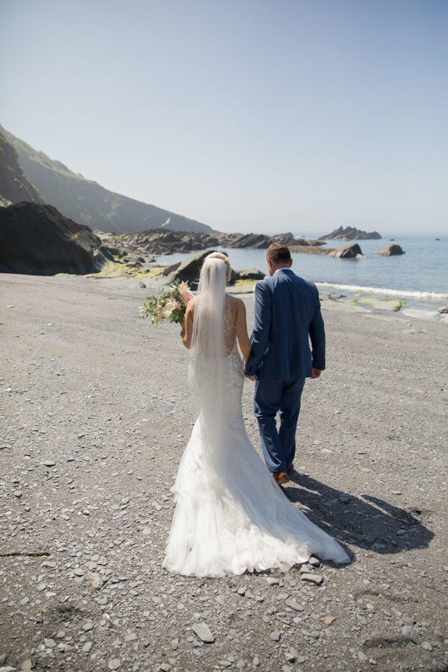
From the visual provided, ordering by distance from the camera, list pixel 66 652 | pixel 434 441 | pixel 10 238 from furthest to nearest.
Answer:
pixel 10 238 → pixel 434 441 → pixel 66 652

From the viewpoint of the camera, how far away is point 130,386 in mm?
7496

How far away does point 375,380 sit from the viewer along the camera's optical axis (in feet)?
28.2

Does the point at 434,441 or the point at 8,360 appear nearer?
the point at 434,441

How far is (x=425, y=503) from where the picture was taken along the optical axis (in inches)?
175

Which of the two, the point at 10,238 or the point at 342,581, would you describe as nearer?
the point at 342,581

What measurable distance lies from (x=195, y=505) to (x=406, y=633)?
189 centimetres

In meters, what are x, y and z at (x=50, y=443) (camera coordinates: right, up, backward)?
(-2.31, -1.43, -5.29)

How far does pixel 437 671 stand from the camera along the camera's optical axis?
98.8 inches

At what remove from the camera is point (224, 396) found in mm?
4207

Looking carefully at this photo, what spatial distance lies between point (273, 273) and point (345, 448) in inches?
109

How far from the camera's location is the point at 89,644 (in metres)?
2.62

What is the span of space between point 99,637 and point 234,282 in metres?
23.2

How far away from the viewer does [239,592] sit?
3.06 m

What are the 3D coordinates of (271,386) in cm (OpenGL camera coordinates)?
(54, -57, -454)

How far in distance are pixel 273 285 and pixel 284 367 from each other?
36.3 inches

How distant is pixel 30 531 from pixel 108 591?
1113 mm

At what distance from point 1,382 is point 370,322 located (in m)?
12.4

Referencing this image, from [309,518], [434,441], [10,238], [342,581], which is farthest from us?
[10,238]

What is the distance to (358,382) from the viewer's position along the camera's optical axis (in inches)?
332

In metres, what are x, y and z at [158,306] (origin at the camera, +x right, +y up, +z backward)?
(-0.78, 0.36, -4.75)

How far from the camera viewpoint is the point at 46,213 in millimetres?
26031
